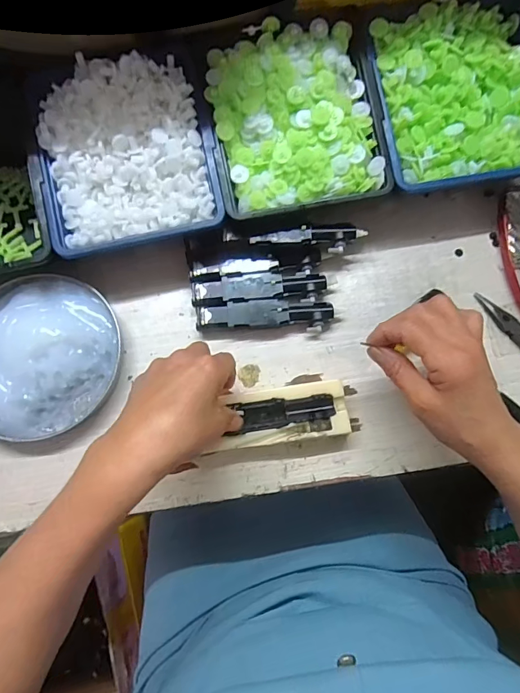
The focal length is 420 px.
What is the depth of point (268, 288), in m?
0.37
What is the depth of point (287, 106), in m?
0.34
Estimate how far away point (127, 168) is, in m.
0.35
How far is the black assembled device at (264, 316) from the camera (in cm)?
37.8
